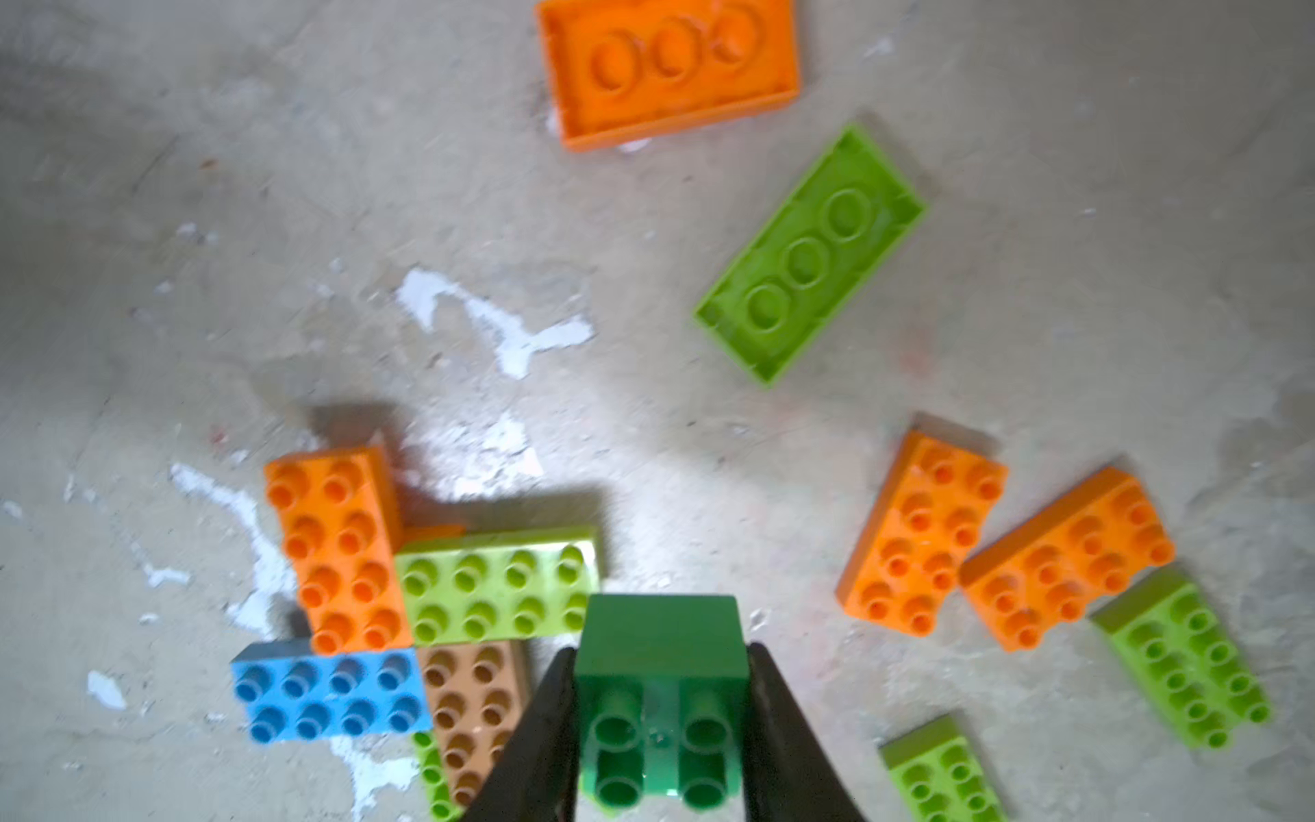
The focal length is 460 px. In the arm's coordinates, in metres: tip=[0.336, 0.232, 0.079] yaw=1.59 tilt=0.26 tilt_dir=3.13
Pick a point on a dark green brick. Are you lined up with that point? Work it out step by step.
Dark green brick: at (657, 684)
Spot straight below the gripper: (657, 672)
Gap right in the picture ≈ 0.000 m
Gap up in the picture ≈ 0.008 m, ignoring height (the point only appears below the landing spot because of the viewpoint)
Picture right, in the arm's axes = (cos(yaw), sin(yaw)) = (cos(1.59), sin(1.59)) = (-0.019, 1.000)
Picture up, in the arm's axes = (-sin(yaw), cos(yaw)) = (-1.000, -0.019)
Move = gap right × picture right + gap up × picture up = 0.000 × (-0.019, 1.000) + 0.008 × (-1.000, -0.019) = (-0.008, 0.000) m
New position = tip + move = (0.336, 0.232) + (-0.008, 0.000) = (0.328, 0.232) m
Distance to move = √((-0.008)² + 0.000²) = 0.008 m
Lined up (within 0.02 m)? 0.008 < 0.02, so yes
